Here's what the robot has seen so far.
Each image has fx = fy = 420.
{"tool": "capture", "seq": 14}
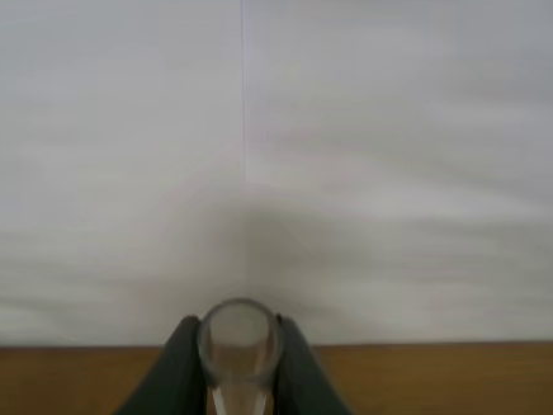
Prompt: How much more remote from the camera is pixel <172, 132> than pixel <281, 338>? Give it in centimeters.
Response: Roughly 25.0 cm.

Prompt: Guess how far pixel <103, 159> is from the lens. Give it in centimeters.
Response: 34.9 cm, roughly.

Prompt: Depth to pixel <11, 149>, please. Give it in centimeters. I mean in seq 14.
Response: It's 33.7 cm away.

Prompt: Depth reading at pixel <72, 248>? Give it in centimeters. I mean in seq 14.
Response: Approximately 42.2 cm.

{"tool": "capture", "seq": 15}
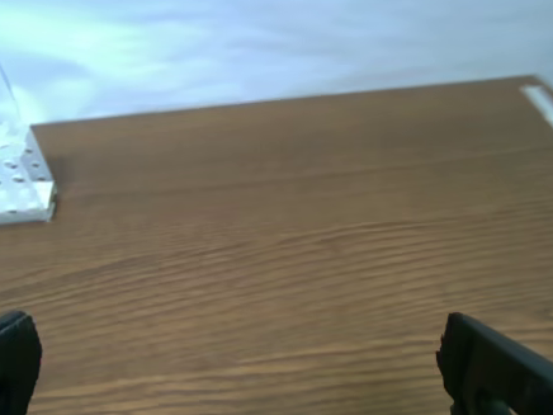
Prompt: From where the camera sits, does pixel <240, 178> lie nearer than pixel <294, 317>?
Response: Nope

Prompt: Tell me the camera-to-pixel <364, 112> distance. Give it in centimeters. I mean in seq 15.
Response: 59.7 cm or so.

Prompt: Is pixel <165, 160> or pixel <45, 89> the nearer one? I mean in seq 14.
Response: The closer one is pixel <45, 89>.

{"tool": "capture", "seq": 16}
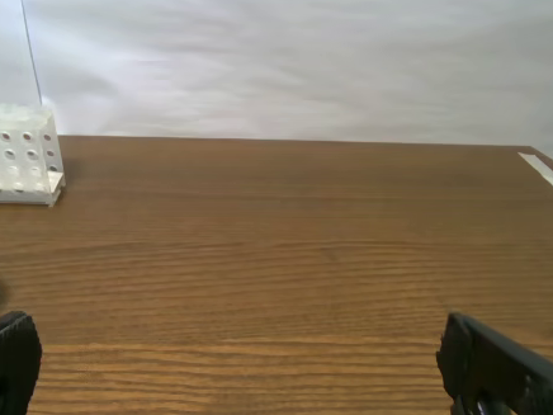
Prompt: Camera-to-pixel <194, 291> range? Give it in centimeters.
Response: About 34.7 cm.

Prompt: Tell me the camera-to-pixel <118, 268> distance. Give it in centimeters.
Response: It's about 35.8 cm away.

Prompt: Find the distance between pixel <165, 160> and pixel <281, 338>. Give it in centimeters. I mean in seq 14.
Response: Around 29.3 cm.

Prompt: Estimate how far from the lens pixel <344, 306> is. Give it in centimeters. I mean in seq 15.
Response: That's 36.9 cm.

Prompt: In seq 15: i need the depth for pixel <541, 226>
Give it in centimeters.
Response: I'd say 45.4 cm.

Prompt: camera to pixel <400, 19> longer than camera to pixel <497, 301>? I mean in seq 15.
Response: Yep

